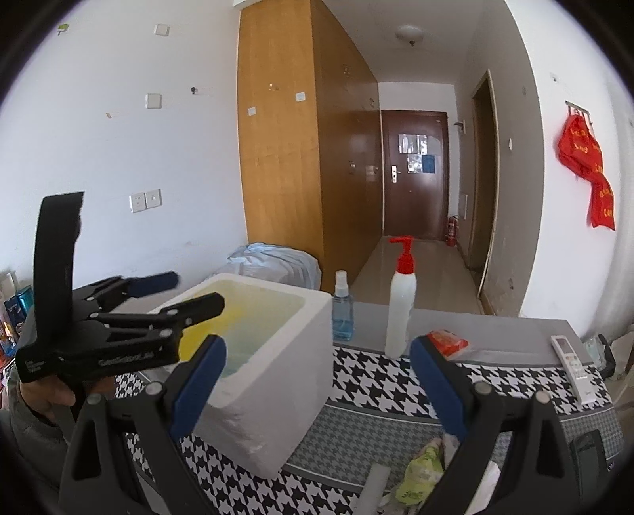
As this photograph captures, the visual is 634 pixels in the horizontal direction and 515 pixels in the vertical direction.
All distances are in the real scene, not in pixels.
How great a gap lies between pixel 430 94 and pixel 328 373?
13.068 feet

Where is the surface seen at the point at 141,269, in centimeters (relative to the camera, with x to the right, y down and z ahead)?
(-85.1, 0.0, 94.9)

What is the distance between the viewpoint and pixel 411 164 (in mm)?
3205

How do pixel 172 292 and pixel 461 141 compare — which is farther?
pixel 461 141

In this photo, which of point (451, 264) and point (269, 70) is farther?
point (451, 264)

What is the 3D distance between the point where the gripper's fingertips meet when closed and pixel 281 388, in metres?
0.091

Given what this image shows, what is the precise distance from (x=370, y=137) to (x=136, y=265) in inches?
105.02

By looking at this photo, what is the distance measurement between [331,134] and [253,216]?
776 mm

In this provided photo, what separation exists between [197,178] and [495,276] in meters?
2.159

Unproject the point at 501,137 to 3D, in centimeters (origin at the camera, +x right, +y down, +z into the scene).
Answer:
(138.1, -99.4, 121.7)

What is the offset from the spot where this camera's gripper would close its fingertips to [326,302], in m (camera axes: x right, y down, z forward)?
(0.008, -0.003, 0.121)

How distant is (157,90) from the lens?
2.527 feet

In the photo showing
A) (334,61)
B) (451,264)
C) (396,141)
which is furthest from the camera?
(396,141)

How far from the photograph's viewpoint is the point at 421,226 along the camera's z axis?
3496mm

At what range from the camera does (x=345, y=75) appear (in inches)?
60.39

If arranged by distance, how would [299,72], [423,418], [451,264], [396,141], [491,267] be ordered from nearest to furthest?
[423,418], [299,72], [491,267], [451,264], [396,141]

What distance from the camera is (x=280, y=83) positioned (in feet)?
3.824

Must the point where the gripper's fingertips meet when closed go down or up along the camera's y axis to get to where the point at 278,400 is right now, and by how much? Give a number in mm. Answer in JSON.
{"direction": "down", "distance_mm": 75}

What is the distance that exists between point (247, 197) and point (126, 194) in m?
0.871

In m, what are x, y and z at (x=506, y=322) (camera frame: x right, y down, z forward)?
(0.416, 0.115, 0.406)

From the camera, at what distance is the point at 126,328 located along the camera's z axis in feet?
0.386

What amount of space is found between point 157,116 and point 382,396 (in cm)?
141.0

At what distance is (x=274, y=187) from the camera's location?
1.471 metres

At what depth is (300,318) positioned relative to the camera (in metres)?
0.223

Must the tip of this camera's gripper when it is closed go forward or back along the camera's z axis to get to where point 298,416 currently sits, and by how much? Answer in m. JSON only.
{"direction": "forward", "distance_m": 0.096}

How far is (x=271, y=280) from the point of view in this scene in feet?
4.082

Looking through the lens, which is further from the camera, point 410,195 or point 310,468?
point 410,195
